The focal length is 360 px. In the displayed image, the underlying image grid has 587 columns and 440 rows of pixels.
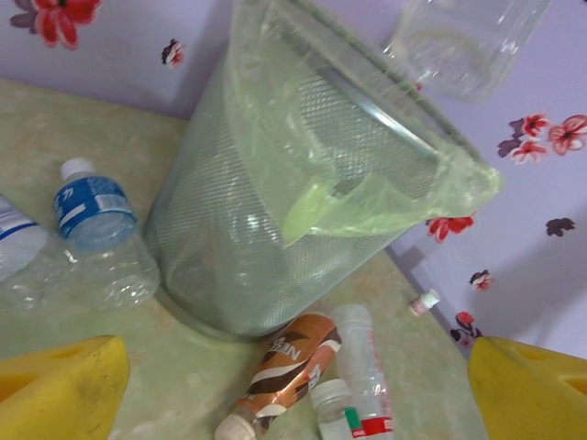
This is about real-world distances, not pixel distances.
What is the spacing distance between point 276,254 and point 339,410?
18.9 cm

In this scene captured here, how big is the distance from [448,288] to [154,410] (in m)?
0.629

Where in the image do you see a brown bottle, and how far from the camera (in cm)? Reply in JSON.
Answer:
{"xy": [289, 371], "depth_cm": 33.9}

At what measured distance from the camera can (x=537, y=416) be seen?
68 millimetres

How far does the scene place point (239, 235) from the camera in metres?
0.284

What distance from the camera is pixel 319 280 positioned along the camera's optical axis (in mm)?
313

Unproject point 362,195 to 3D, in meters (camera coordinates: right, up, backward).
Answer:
(0.043, 0.015, -0.223)

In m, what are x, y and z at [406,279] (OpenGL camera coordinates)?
(0.252, -0.132, -0.802)

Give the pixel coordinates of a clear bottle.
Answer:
[463,42]

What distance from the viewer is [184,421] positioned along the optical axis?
303mm

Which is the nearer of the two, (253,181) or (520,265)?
(253,181)

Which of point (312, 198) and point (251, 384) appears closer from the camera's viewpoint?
point (312, 198)

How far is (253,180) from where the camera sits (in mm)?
255

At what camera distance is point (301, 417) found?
14.44 inches

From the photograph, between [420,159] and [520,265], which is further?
[520,265]

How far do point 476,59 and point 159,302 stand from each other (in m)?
0.729

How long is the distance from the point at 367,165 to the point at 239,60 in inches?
4.02

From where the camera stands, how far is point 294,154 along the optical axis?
0.225 metres

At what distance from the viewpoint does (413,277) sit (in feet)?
2.601
